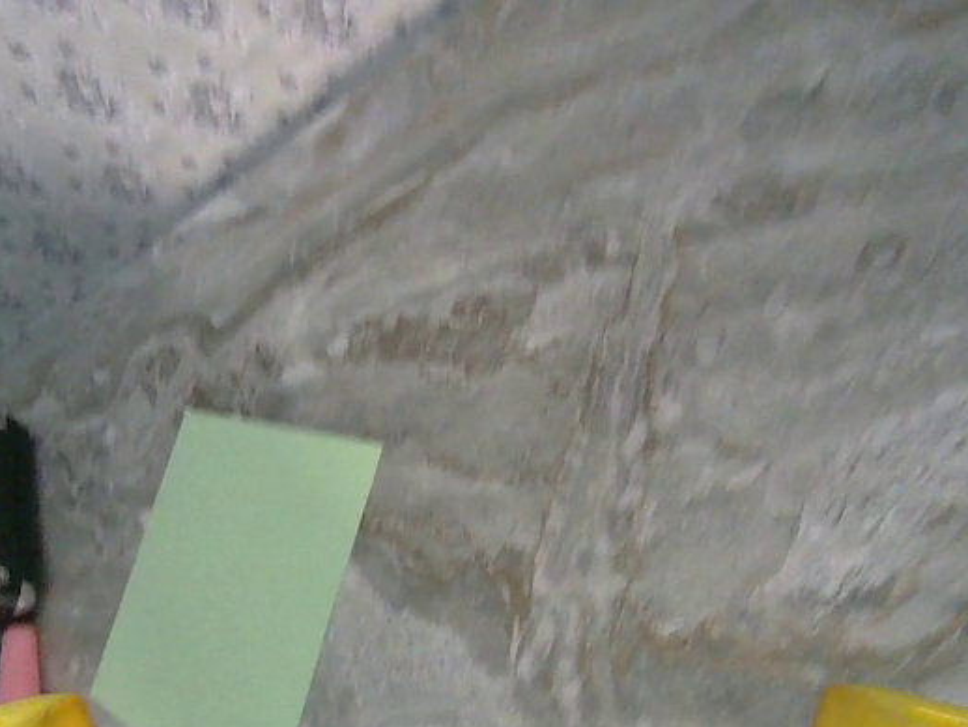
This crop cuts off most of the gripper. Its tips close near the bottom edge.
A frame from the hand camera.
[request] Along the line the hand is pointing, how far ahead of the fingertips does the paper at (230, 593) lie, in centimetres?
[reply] 26.7 cm
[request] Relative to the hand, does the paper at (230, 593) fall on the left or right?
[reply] left
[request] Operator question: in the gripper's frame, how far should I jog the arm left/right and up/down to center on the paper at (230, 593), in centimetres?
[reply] 12.2 cm to the left, then 17.6 cm down
